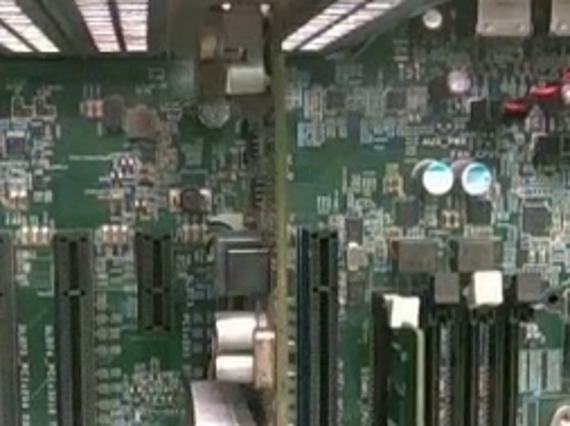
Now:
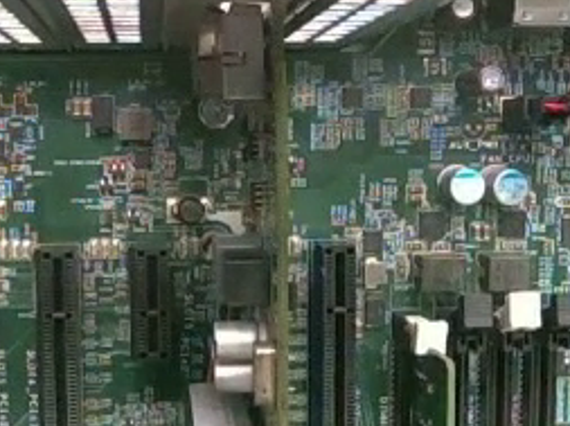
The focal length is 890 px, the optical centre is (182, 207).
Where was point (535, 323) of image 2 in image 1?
[497, 299]
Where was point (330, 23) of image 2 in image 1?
[311, 35]
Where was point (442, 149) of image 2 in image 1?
[416, 146]
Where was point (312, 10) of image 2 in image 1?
[294, 23]
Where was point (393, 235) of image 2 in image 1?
[372, 222]
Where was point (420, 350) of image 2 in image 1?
[395, 323]
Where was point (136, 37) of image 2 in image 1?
[143, 46]
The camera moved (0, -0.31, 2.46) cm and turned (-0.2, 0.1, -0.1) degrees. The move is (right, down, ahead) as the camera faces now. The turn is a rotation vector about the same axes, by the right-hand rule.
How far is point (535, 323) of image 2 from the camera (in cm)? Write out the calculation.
In image 1: (497, 299)
Lens distortion: small
With the camera's turn undone = (497, 299) rotated by (0.2, -0.1, 0.1) degrees = (495, 296)
Parallax in x = 495 - 535 = -40 px
Pixels from centre = 495 - 182 = 313 px
Depth = (focal length * move right - pixels from centre * move ahead) / parallax = (890 * 0 - 313 * 2.46) / (-40) = (0 - 769.98) / (-40) = -769.98 / (-40) = 19.2 cm
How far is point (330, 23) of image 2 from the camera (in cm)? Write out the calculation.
In image 1: (311, 35)
Lens distortion: small
With the camera's turn undone = (311, 35) rotated by (0.2, -0.1, 0.1) degrees = (310, 32)
Parallax in x = 310 - 330 = -20 px
Pixels from centre = 310 - 182 = 128 px
Depth = (focal length * move right - pixels from centre * move ahead) / parallax = (890 * 0 - 128 * 2.46) / (-20) = (0 - 314.88) / (-20) = -314.88 / (-20) = 15.7 cm
